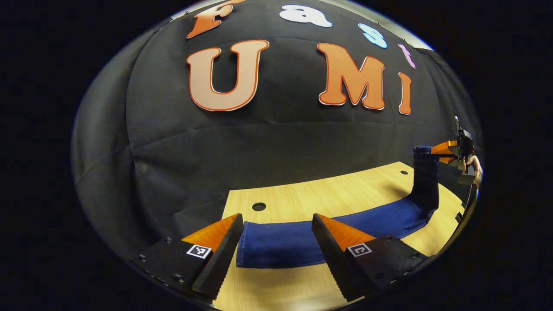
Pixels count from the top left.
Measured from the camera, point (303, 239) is 32.5 centimetres away.
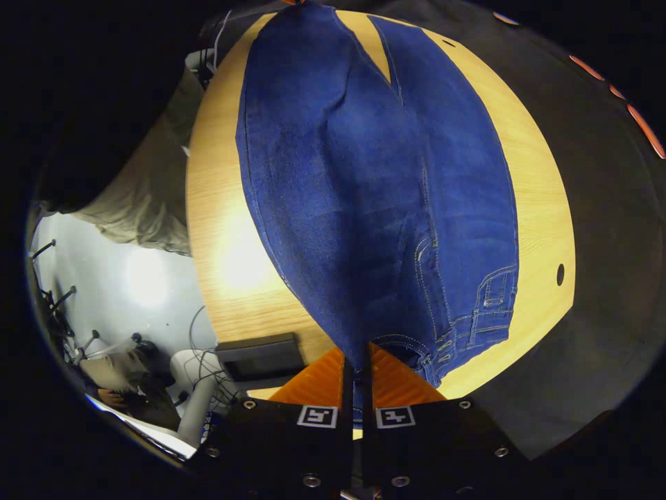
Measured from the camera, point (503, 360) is 25.4 centimetres away.
